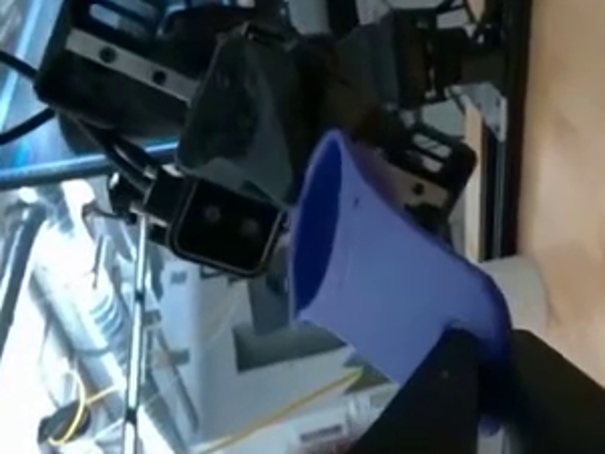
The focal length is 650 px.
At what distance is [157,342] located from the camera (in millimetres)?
5181

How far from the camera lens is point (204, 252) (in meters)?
0.324

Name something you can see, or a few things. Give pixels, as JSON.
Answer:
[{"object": "bowl", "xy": [376, 268]}]

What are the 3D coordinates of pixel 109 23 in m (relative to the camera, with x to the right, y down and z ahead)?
(-0.074, -0.081, 0.281)

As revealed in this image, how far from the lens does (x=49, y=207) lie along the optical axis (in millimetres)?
5114

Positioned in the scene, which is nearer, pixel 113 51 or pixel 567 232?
pixel 113 51

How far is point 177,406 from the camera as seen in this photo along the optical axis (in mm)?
5036

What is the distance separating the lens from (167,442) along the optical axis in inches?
194.55

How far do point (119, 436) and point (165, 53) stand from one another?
4849 mm

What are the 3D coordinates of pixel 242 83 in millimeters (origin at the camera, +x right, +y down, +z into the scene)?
(-22, -55, 264)

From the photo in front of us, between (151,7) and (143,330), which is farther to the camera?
(143,330)

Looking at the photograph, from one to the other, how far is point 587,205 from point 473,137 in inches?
10.55

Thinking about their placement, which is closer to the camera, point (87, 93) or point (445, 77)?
point (87, 93)

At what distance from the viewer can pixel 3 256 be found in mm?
4751

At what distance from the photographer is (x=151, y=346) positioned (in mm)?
5149

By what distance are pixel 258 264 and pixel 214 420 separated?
4.923m

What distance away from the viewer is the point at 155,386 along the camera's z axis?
5.066 metres

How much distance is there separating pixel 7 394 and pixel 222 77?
14.352 ft
